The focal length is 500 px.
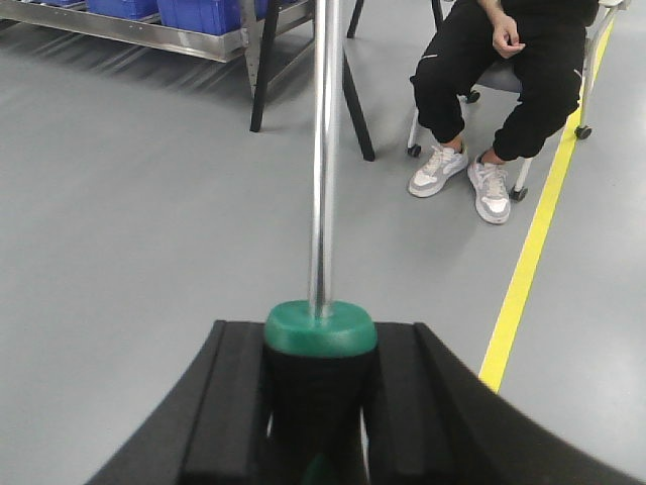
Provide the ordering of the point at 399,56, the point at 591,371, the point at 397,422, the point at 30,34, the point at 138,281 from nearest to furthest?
1. the point at 397,422
2. the point at 591,371
3. the point at 138,281
4. the point at 399,56
5. the point at 30,34

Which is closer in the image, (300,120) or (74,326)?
(74,326)

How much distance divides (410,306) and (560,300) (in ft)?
1.43

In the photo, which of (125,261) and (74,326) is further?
(125,261)

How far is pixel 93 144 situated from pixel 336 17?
232.7 centimetres

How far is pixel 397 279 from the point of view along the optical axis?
155.1cm

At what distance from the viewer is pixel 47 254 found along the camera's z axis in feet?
5.61

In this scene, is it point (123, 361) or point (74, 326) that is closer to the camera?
point (123, 361)

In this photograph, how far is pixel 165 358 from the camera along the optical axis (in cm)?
139.1

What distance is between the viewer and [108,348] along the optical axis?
1.42 metres

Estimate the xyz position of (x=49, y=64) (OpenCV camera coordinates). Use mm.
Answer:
(-1513, -901, 2807)

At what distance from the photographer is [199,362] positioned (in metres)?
0.10

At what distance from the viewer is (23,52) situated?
294.2 centimetres

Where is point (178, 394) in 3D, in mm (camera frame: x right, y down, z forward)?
(-25, 29, 88)

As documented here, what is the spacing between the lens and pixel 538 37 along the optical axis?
57.87 inches

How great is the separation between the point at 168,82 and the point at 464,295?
1.87 m

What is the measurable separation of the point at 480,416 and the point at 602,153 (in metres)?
2.20

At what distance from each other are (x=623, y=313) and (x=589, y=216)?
409mm

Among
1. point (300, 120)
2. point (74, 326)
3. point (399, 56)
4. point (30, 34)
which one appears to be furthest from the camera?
point (30, 34)

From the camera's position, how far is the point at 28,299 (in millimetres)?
1564

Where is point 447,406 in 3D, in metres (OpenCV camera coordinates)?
(0.021, 0.030, 0.085)

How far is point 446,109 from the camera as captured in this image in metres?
1.58

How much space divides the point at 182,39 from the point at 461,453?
232.8 centimetres
